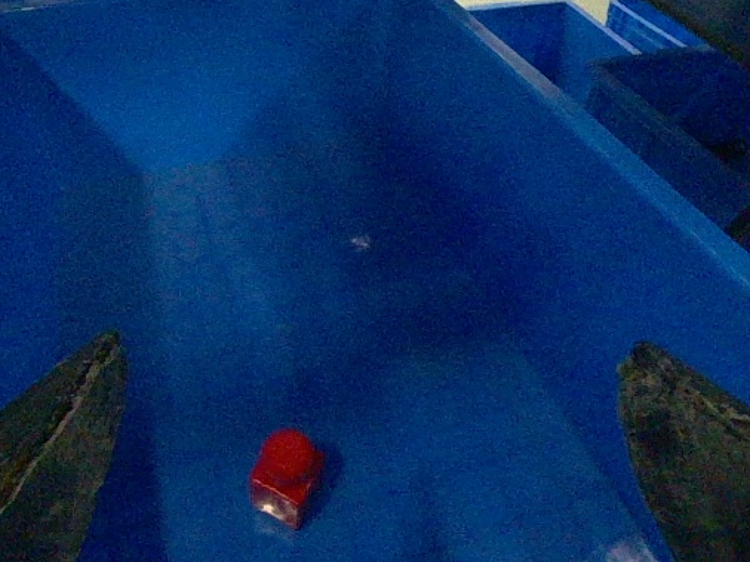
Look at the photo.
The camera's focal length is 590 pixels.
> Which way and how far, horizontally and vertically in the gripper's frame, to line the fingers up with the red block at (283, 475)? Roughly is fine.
left: 3 centimeters and down: 19 centimeters
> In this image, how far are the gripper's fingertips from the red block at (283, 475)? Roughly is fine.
about 23 centimeters
